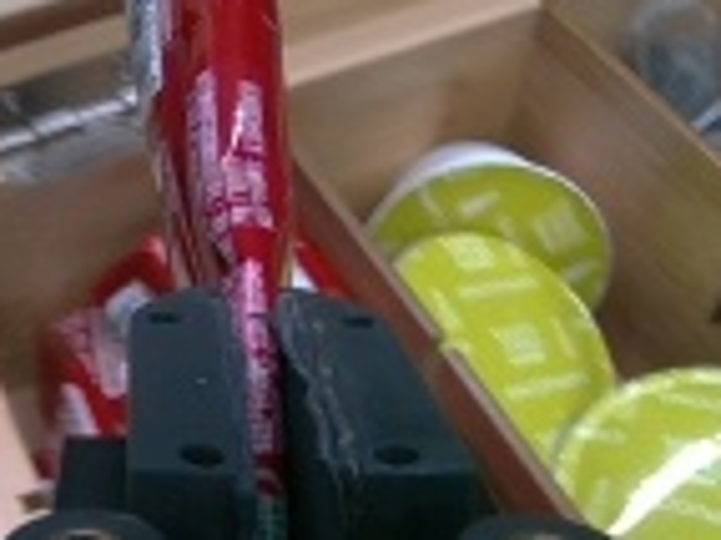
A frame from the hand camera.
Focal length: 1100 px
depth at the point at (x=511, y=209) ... 23.6 cm
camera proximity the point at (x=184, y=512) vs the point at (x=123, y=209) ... The point at (x=184, y=512)
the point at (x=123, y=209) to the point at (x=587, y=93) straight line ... 9.9 cm
